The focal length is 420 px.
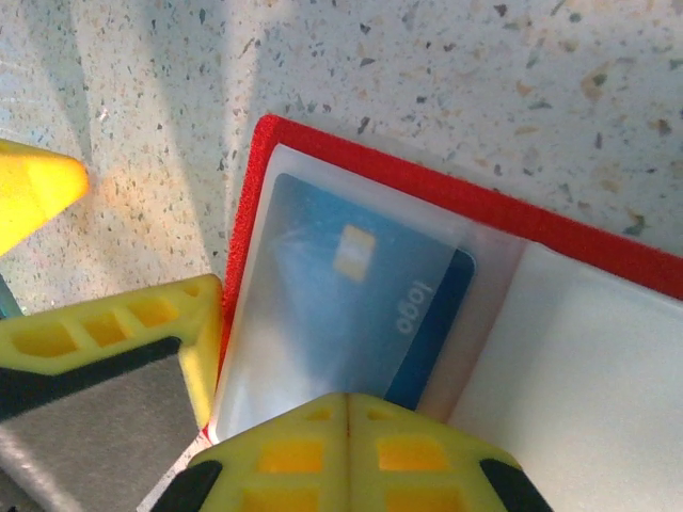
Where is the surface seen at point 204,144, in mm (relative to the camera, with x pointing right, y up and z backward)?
(-44, 37, -134)

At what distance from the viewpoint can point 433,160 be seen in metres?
0.089

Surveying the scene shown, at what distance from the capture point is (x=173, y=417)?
0.326 feet

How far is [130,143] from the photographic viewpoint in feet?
0.523

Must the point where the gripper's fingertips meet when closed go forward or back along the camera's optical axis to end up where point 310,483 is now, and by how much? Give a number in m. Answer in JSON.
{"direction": "back", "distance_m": 0.035}

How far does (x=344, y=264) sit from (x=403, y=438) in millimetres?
39

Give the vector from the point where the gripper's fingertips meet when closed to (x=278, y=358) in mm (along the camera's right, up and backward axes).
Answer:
(-18, 9, -16)

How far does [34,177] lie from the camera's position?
0.523 feet

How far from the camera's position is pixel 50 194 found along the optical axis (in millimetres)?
167

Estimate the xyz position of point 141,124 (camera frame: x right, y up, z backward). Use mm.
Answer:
(-75, 51, -155)

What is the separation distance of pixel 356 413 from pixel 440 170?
5.2cm

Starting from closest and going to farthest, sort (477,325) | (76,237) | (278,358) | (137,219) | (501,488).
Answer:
1. (501,488)
2. (477,325)
3. (278,358)
4. (137,219)
5. (76,237)

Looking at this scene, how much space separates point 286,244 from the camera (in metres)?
0.104

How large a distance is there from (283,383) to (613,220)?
0.082m

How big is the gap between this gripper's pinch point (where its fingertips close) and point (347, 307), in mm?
24

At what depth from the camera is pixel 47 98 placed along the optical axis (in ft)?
0.661

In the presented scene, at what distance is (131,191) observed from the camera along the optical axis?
16.2cm

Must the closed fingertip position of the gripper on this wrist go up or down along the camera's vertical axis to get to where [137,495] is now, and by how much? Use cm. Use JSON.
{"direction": "down", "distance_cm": 2.3}

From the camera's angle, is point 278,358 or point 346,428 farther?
point 278,358

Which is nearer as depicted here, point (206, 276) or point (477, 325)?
point (477, 325)

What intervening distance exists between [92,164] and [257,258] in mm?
117

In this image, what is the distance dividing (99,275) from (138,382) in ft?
0.391

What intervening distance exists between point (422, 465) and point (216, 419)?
8.0cm

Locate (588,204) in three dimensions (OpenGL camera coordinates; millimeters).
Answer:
(43, 10, -73)

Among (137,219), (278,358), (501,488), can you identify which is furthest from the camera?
(137,219)

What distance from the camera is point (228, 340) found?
12.3 centimetres

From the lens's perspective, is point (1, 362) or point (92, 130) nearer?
point (1, 362)
